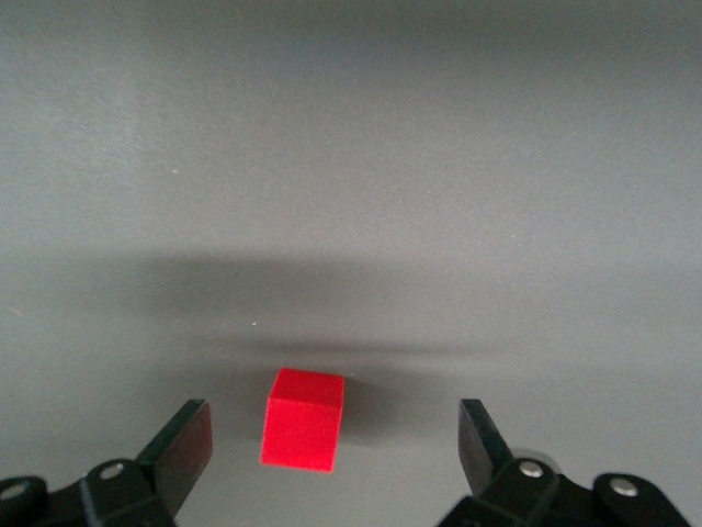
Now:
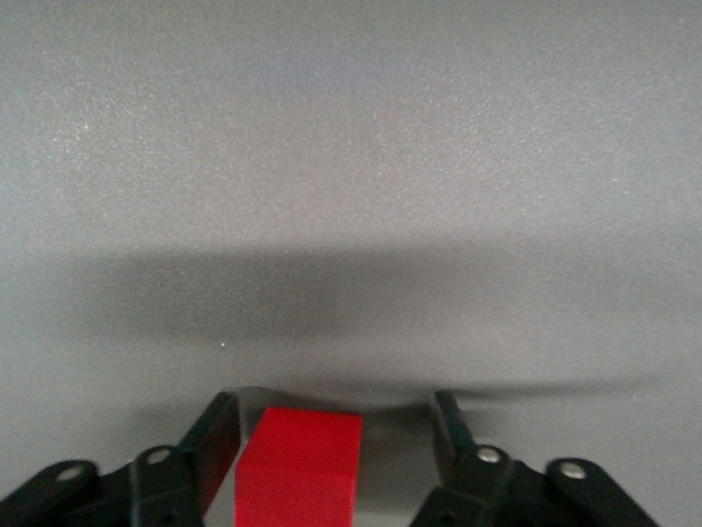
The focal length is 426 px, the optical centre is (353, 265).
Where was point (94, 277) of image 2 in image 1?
[170, 273]
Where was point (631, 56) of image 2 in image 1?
[524, 166]
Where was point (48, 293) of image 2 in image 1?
[135, 282]
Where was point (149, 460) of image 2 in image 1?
on the gripper
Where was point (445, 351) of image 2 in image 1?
[401, 338]
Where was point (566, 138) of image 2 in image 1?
[484, 211]
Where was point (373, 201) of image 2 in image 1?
[362, 239]
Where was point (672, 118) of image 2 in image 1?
[546, 204]
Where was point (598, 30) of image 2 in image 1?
[506, 148]
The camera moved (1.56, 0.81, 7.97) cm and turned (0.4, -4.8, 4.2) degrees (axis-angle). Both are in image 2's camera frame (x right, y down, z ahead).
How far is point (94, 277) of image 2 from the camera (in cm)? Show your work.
In image 1: (170, 273)
Lens distortion: small
With the camera's turn undone = (170, 273) rotated by (-0.4, 4.8, -4.2) degrees = (212, 287)
Shift in x = 212 - 94 = 118 px
Pixels from centre = 212 - 353 = -141 px
Depth = (focal length * move right - pixels from centre * move ahead) / shift = (426 * 1.56 - (-141) * 7.97) / 118 = (664.56 - (-1123.77)) / 118 = 1788.33 / 118 = 15.2 cm
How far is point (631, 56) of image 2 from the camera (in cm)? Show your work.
In image 1: (524, 166)
Lens distortion: small
With the camera's turn undone = (524, 166) rotated by (-0.4, 4.8, -4.2) degrees = (559, 151)
Shift in y = 151 - 56 = 95 px
Pixels from centre = 151 - 265 = -114 px
Depth = (focal length * move down - pixels from centre * move ahead) / shift = (426 * 0.81 - (-114) * 7.97) / 95 = (345.06 - (-908.58)) / 95 = 1253.64 / 95 = 13.2 cm
